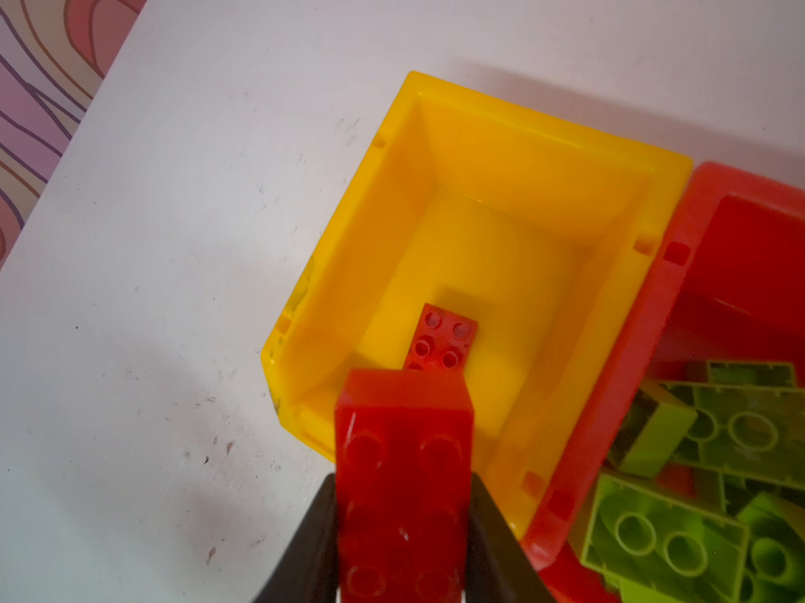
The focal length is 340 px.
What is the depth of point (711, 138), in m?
0.193
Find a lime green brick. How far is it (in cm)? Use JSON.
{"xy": [784, 556], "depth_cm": 12.2}
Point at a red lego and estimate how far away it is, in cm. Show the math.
Location: (405, 413)
Edges: (336, 486), (470, 486)
Size in the image = 470 − 336 = 134 px
Real size ≈ 2.9 cm
Depth = focal length × real size / size in the image = 340 × 2.9 / 134 = 7.4 cm
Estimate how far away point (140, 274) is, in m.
0.282
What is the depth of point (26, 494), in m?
0.271
